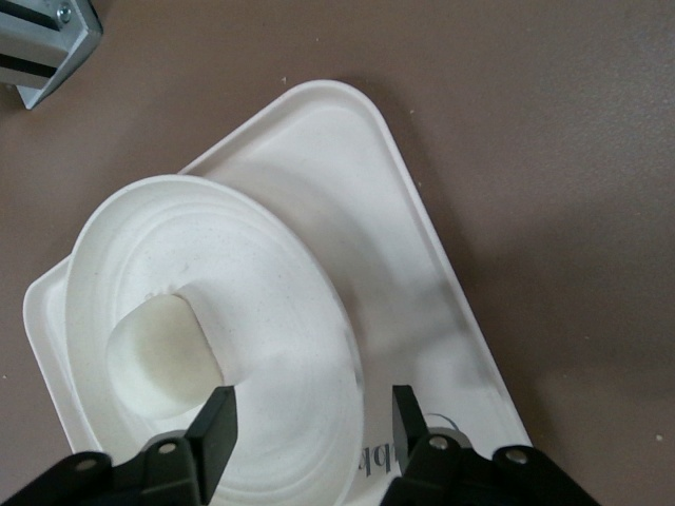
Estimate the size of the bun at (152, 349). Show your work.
True span ≈ 5.7 cm
Edge pixels: (134, 311), (183, 412)
Apparent span = √((183 − 134)² + (412 − 311)²) = 112 px
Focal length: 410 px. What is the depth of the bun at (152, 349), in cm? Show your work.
Depth = focal length × true span ÷ apparent span = 410 × 5.7 ÷ 112 = 20.9 cm
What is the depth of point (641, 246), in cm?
14.4
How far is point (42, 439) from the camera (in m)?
0.336
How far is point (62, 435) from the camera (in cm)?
32.4
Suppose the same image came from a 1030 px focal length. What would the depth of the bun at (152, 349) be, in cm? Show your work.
Depth = focal length × true span ÷ apparent span = 1030 × 5.7 ÷ 112 = 52.4 cm
